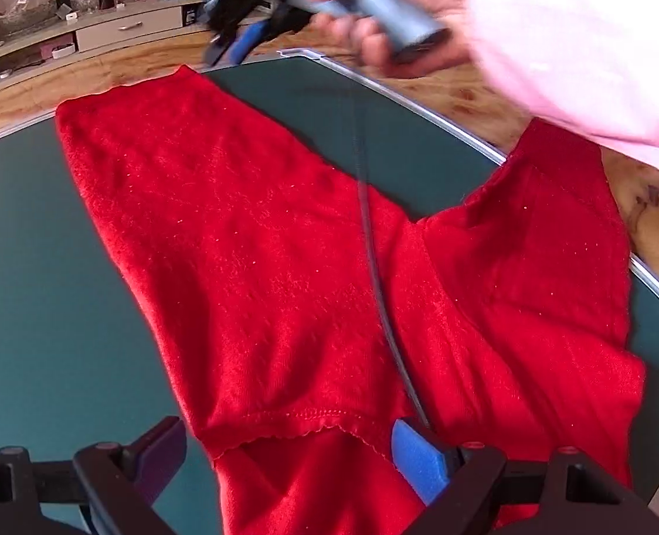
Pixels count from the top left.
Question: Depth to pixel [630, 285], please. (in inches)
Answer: around 11 inches

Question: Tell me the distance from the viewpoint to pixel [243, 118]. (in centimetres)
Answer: around 37 centimetres

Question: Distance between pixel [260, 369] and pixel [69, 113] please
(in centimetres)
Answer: around 37 centimetres

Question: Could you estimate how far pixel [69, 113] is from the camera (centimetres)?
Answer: around 37 centimetres

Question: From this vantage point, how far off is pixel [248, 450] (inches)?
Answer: around 6 inches

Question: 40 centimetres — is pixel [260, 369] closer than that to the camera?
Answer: yep

